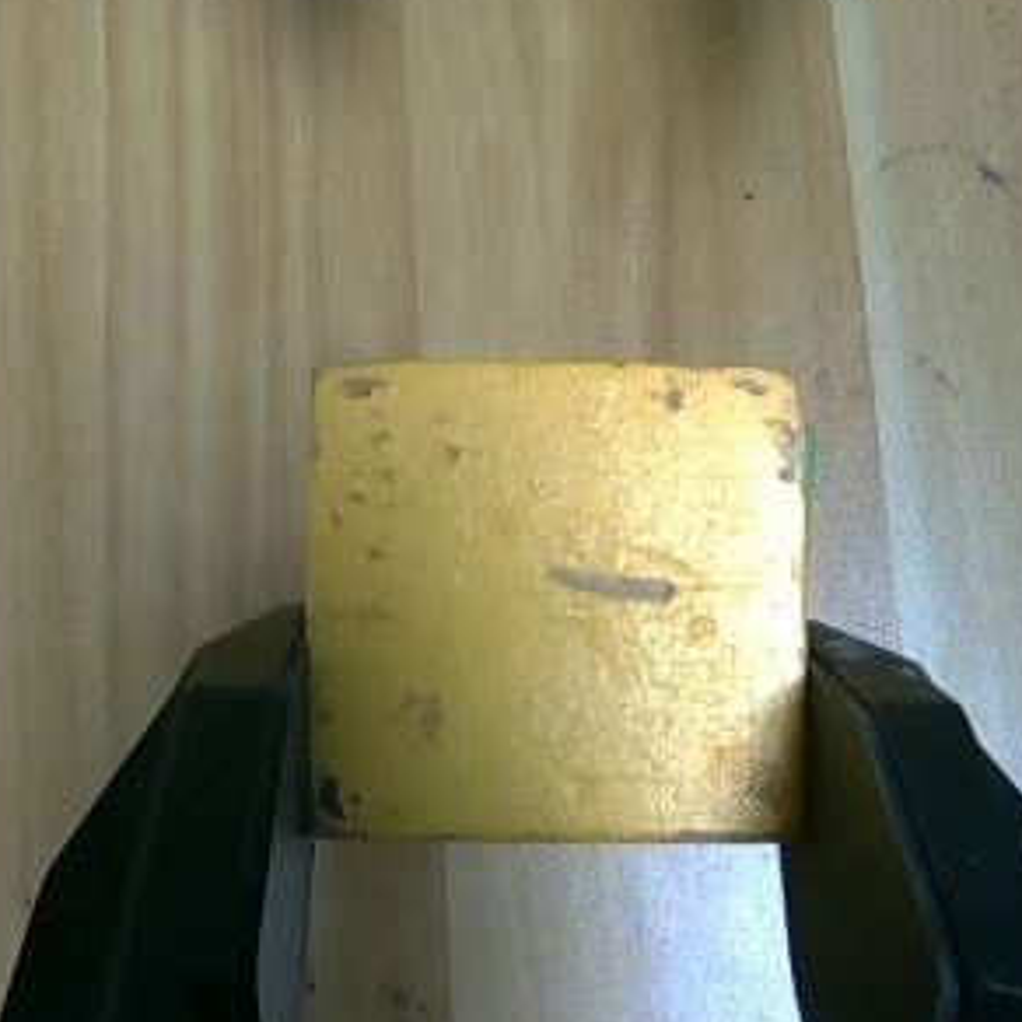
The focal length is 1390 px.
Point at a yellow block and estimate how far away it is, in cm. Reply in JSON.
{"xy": [551, 547], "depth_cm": 11.1}
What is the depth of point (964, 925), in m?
0.080
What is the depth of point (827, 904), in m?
0.103
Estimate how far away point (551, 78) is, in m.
0.256
